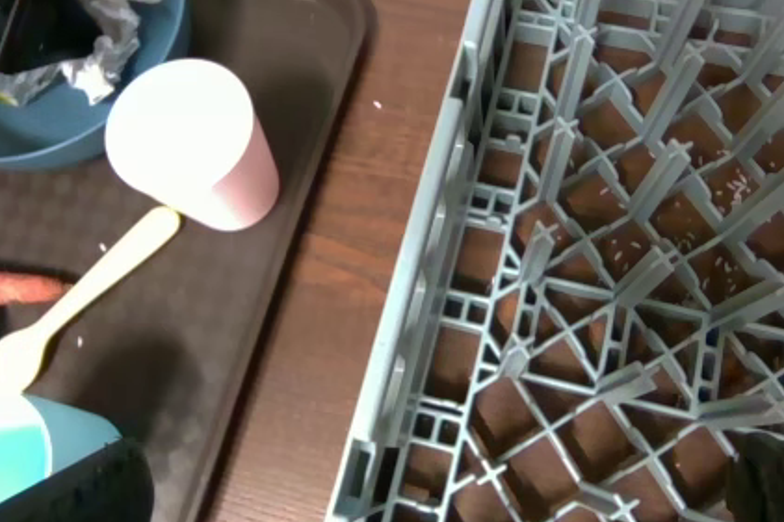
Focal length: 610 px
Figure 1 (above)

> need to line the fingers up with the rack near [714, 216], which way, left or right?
right
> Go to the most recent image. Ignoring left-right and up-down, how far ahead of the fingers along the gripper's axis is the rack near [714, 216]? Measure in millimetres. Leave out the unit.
254
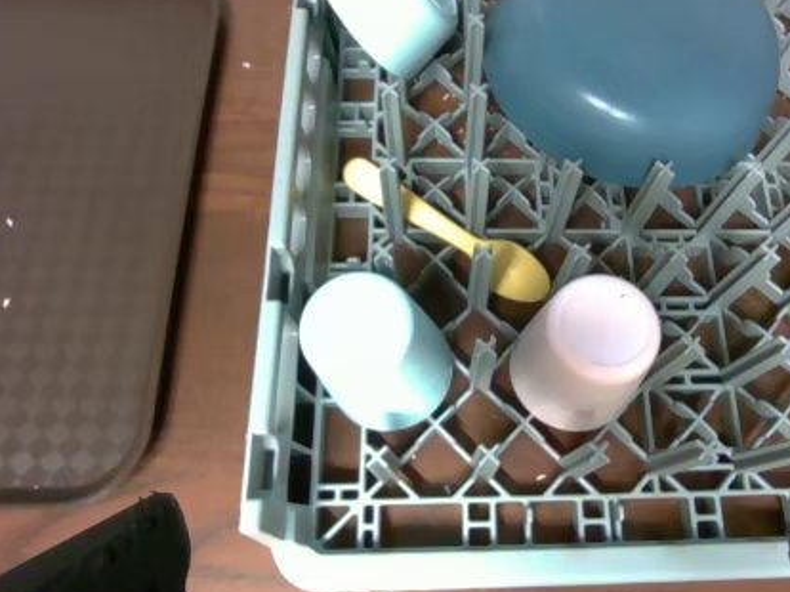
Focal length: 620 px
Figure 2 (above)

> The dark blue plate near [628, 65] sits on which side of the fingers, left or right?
right
